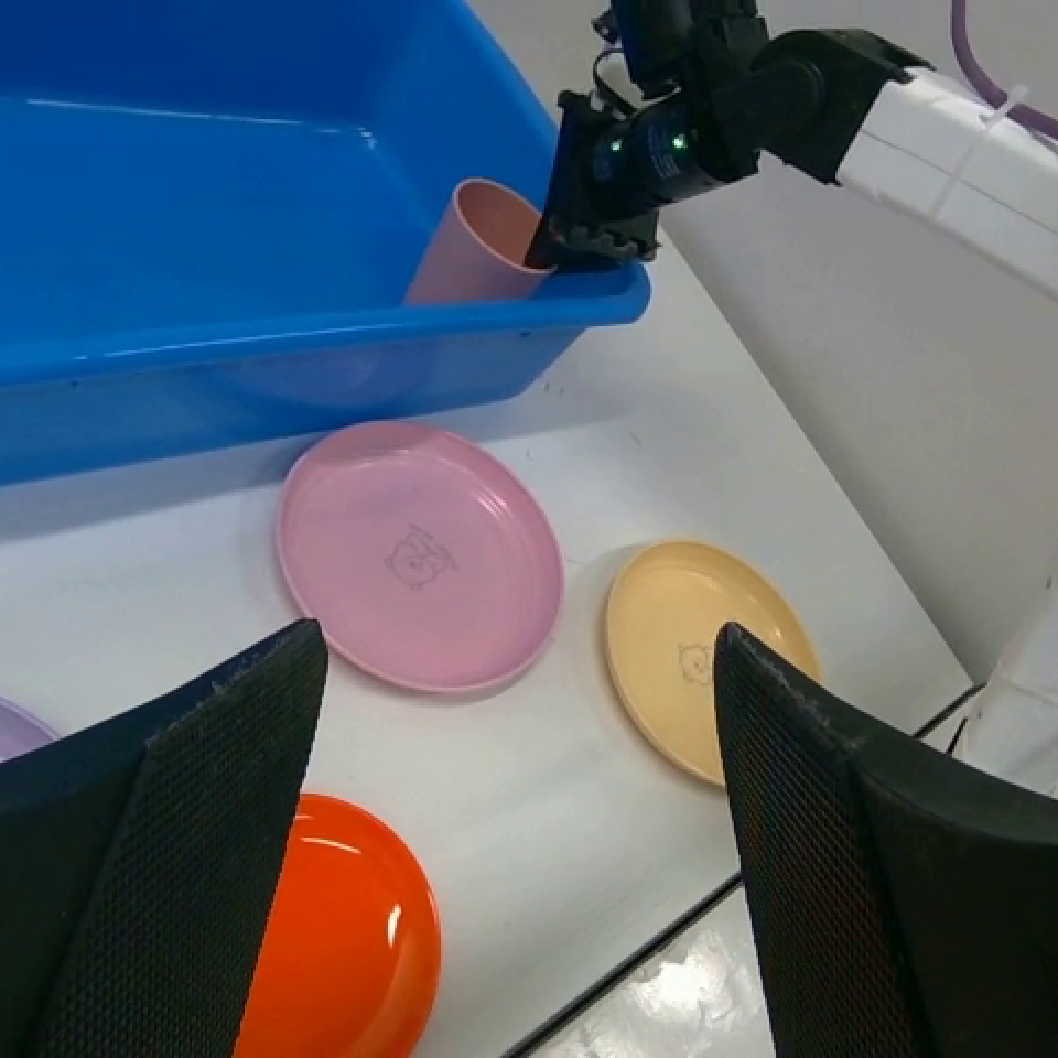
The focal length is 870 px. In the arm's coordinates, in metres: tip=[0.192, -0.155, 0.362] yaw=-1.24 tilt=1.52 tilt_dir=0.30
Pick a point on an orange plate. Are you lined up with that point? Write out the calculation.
Orange plate: at (351, 957)
Spot straight below the gripper: (173, 963)
Gap right in the image ≈ 0.083 m
Gap up in the image ≈ 0.010 m
Image right, in the arm's axes = (cos(yaw), sin(yaw)) = (cos(-1.24), sin(-1.24)) = (0.325, -0.946)
Image up, in the arm's axes = (-sin(yaw), cos(yaw)) = (0.946, 0.325)
Move = gap right × image right + gap up × image up = 0.083 × (0.325, -0.946) + 0.010 × (0.946, 0.325) = (0.036, -0.075) m
Goal = tip + move = (0.192, -0.155) + (0.036, -0.075) = (0.228, -0.230) m
Distance to move = √(0.036² + (-0.075)²) = 0.083 m
Lined up (within 0.02 m)? 0.083 ≥ 0.02, so no
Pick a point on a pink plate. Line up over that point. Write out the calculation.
Pink plate: at (424, 560)
Spot straight below the gripper: (173, 963)
Gap right in the image ≈ 0.097 m
Gap up in the image ≈ 0.254 m
Image right, in the arm's axes = (cos(yaw), sin(yaw)) = (cos(-1.24), sin(-1.24)) = (0.325, -0.946)
Image up, in the arm's axes = (-sin(yaw), cos(yaw)) = (0.946, 0.325)
Move = gap right × image right + gap up × image up = 0.097 × (0.325, -0.946) + 0.254 × (0.946, 0.325) = (0.272, -0.009) m
Goal = tip + move = (0.192, -0.155) + (0.272, -0.009) = (0.464, -0.164) m
Distance to move = √(0.272² + (-0.009)²) = 0.272 m
Lined up to begin with (within 0.02 m)? 0.272 ≥ 0.02, so no
